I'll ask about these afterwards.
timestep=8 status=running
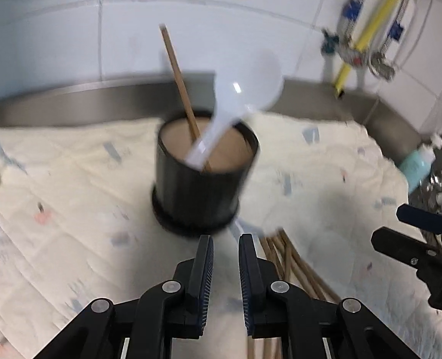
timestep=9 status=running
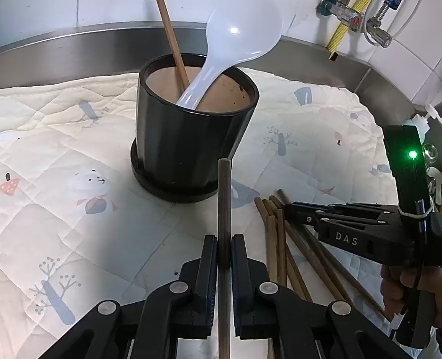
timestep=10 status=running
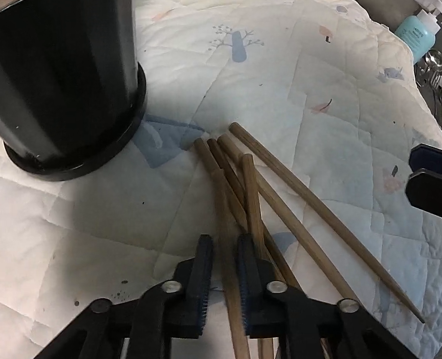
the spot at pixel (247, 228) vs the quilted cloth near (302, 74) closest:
The spot at pixel (247, 228).
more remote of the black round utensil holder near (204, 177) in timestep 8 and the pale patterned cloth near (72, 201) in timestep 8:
The pale patterned cloth.
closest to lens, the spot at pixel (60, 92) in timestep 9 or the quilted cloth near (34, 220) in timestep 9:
The quilted cloth near (34, 220) in timestep 9.
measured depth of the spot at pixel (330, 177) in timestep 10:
160 mm.
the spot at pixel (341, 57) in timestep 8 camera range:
340 mm.
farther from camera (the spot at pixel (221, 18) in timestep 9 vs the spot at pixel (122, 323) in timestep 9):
The spot at pixel (221, 18) in timestep 9.
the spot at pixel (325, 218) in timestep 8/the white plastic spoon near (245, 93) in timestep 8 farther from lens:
The spot at pixel (325, 218) in timestep 8.
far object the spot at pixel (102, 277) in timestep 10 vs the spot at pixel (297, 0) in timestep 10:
The spot at pixel (297, 0) in timestep 10.
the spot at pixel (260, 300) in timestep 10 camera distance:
75 mm.
